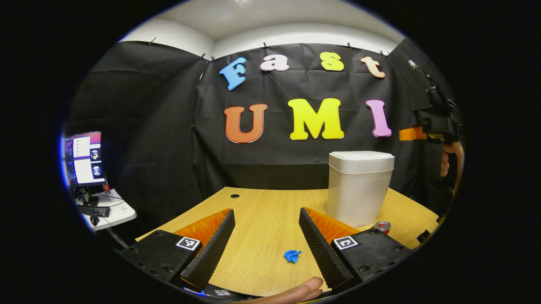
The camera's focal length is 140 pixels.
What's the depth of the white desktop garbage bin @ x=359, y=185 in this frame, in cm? about 29.0 cm
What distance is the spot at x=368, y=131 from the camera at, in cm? about 67.2 cm
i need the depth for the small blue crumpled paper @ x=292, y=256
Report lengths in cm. about 23.7 cm
